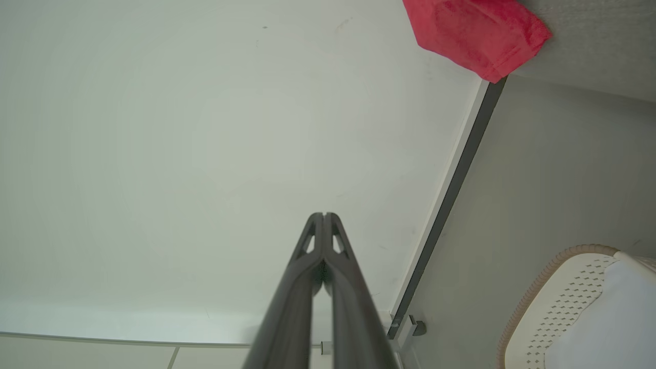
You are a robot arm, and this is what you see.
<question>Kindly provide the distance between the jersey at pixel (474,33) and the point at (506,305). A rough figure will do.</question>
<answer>Straight line: 60 cm.</answer>
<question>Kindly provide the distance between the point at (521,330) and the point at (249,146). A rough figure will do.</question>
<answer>Straight line: 69 cm.</answer>
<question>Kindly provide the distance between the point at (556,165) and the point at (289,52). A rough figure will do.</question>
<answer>Straight line: 60 cm.</answer>
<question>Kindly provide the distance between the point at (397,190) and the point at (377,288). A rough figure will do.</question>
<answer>Straight line: 45 cm.</answer>
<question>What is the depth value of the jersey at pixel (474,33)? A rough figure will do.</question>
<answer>It's about 24 cm away.</answer>
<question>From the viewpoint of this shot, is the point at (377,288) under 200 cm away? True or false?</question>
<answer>true</answer>
